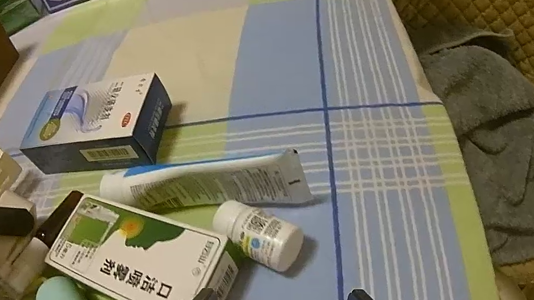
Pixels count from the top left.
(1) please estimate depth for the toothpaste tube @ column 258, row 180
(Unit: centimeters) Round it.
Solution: 23 cm
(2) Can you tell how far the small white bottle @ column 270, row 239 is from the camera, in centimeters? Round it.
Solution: 21 cm
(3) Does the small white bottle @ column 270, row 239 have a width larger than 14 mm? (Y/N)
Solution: Y
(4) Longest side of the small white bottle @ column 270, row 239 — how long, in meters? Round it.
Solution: 0.05 m
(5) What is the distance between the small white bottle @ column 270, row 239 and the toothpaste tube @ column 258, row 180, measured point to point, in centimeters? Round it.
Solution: 4 cm
